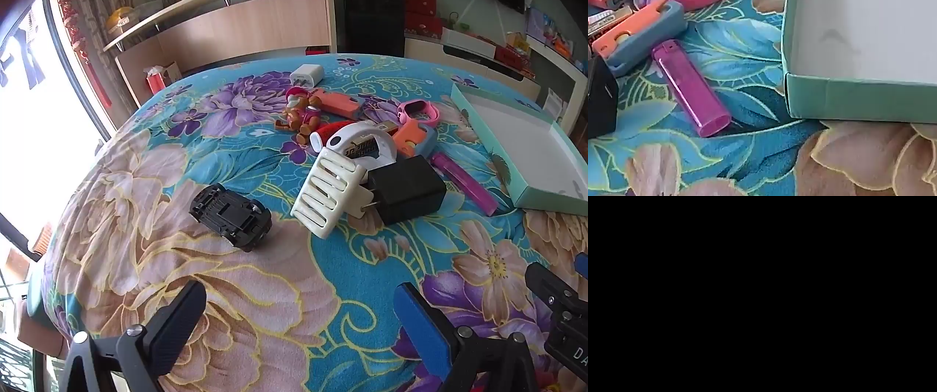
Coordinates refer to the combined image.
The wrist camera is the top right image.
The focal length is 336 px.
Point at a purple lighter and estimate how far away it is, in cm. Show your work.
Position in the image: (690, 86)
Edge pixels: (675, 98), (704, 79)
Span in the image = √((704 - 675)² + (98 - 79)²) = 35 px
Physical span ≈ 1.9 cm
Distance from the camera = focal length × physical span / span in the image = 336 × 1.9 / 35 = 18.2 cm
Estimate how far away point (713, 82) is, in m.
0.192
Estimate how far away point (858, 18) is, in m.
0.223
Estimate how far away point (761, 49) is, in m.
0.208
